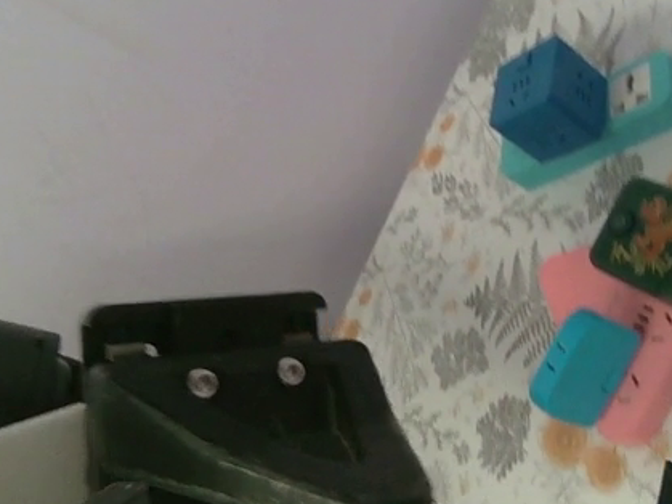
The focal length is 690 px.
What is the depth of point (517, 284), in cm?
56.6
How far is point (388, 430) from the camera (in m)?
0.135
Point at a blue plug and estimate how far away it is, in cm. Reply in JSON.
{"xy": [578, 378], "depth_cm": 38.8}
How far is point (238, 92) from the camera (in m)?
0.700
